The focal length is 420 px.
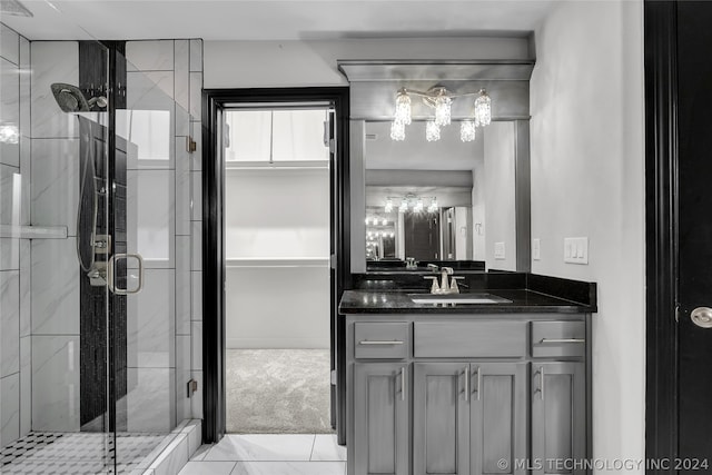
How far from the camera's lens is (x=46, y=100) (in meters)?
1.59

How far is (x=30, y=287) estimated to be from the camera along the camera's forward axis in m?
1.58

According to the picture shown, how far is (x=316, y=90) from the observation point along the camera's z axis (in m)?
2.38

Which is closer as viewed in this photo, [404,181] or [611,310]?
[611,310]

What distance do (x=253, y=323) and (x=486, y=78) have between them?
2.96m

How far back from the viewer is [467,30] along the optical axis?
228 centimetres

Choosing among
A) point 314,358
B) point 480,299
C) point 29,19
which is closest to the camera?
point 29,19

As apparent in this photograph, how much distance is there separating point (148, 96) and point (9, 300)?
1161mm

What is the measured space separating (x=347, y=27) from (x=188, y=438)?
2.33m

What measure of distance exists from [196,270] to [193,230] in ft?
0.75

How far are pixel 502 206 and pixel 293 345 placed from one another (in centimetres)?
250

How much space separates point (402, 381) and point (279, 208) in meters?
2.60

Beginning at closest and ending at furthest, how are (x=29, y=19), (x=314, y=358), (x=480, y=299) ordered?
(x=29, y=19)
(x=480, y=299)
(x=314, y=358)

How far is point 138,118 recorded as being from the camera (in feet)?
6.64

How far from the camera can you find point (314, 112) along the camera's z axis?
157 inches

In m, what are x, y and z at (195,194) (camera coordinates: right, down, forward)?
(-0.92, -0.25, 2.39)

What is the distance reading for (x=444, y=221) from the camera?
7.91 ft

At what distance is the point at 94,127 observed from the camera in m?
1.72

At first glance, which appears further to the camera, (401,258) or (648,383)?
(401,258)

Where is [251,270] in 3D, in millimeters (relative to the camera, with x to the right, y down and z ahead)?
(-997, 320, 4016)

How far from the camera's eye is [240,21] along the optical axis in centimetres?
219

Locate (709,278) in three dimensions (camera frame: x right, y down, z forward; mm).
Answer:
(1126, 131, 1335)

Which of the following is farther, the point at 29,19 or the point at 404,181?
the point at 404,181
